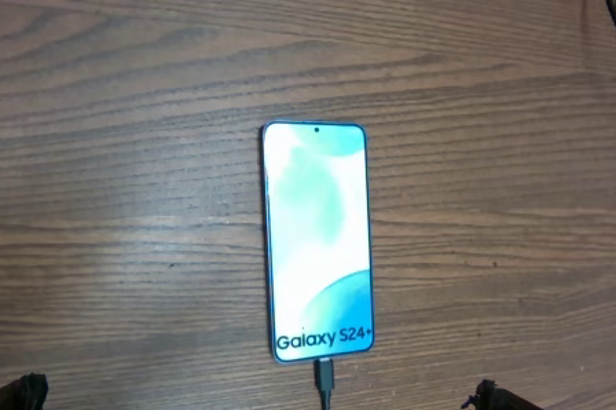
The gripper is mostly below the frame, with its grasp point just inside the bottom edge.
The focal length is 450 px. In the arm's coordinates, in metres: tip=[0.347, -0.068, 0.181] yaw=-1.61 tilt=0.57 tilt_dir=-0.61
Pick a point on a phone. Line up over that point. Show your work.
Phone: at (318, 240)
Going straight down, the gripper lands at: (163, 306)
Error right in the image ≈ 0.100 m
Error up in the image ≈ 0.042 m
Image right, in the arm's axes = (cos(yaw), sin(yaw)) = (cos(-1.61), sin(-1.61)) = (-0.039, -0.999)
Image up, in the arm's axes = (-sin(yaw), cos(yaw)) = (0.999, -0.039)
Move = error right · image right + error up · image up = 0.100 · (-0.039, -0.999) + 0.042 · (0.999, -0.039) = (0.038, -0.102) m
Target = tip + move = (0.347, -0.068) + (0.038, -0.102) = (0.385, -0.170) m
Distance to move = √(0.038² + (-0.102)²) = 0.109 m
Lined up before moving (within 0.02 m)? 0.109 ≥ 0.02, so no
